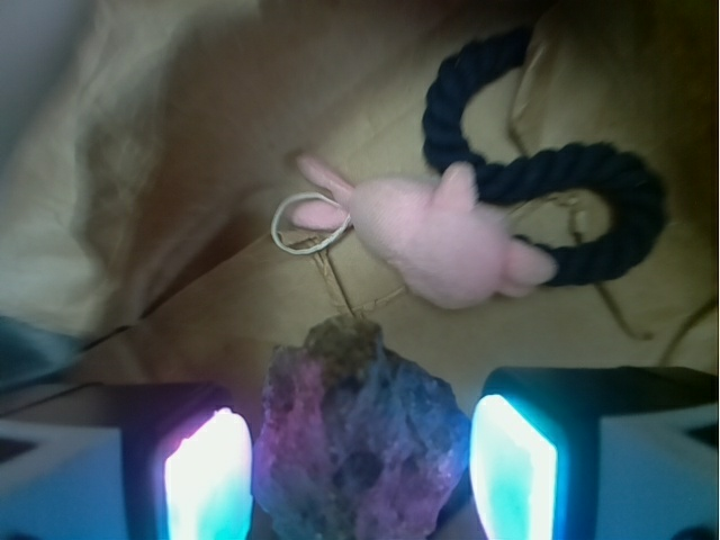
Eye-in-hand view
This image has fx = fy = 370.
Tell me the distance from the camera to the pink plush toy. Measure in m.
0.127
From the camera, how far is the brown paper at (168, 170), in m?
0.136
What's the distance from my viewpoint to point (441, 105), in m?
0.143
